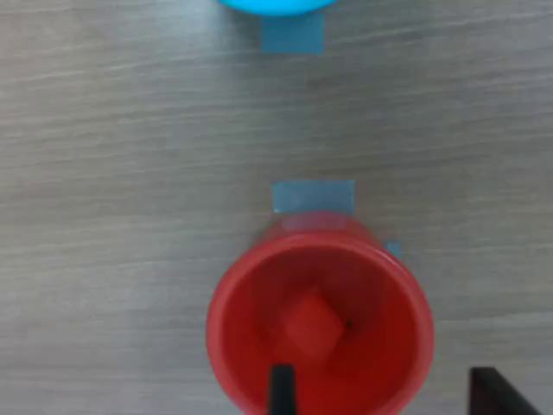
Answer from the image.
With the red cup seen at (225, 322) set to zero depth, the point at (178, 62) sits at 4cm.
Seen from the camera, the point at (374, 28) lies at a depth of 26cm.
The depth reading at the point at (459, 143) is 27cm.
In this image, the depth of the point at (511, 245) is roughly 28cm.
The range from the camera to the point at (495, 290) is 29cm.
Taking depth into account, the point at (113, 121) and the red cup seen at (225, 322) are 13cm apart.
